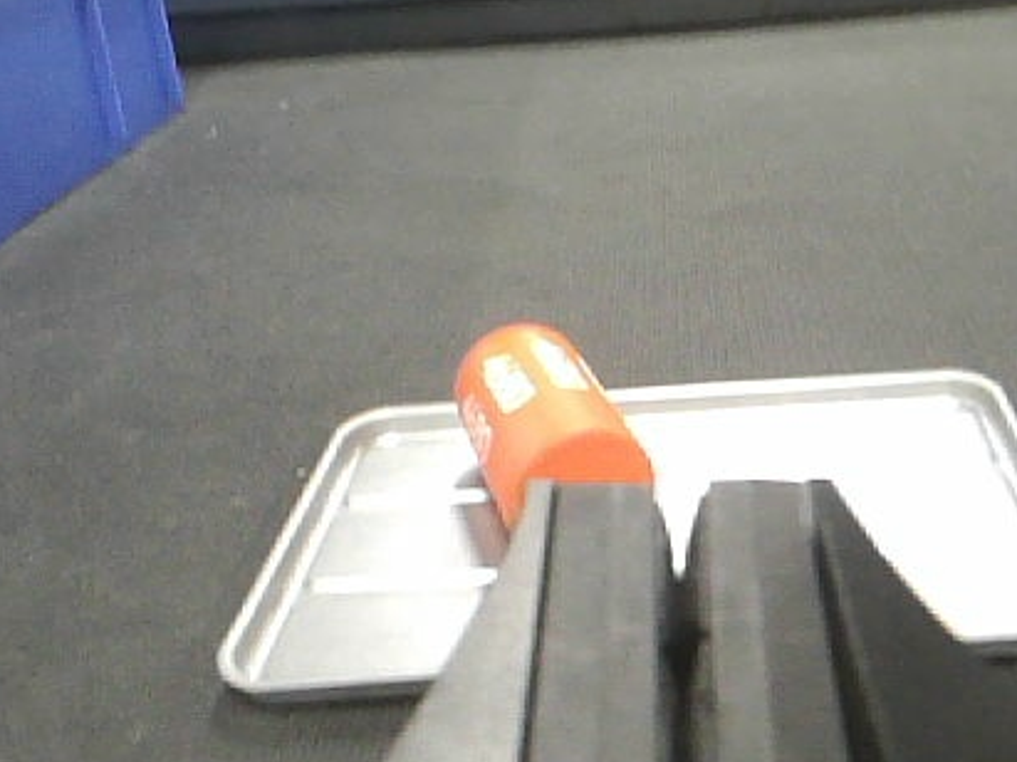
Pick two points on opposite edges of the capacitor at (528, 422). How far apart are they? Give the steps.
Real size: about 4.4 cm
Edge pixels: (472, 444), (604, 394)
Size in the image = sqrt((604 - 472)^2 + (444 - 394)^2) = 141 px
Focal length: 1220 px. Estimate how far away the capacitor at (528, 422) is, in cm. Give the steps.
Depth = focal length * real size / size in the image = 1220 * 4.4 / 141 = 38.1 cm
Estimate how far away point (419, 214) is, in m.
0.654
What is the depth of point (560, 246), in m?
0.599
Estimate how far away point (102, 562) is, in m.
0.375
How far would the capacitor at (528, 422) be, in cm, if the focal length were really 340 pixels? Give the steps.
Depth = focal length * real size / size in the image = 340 * 4.4 / 141 = 10.6 cm
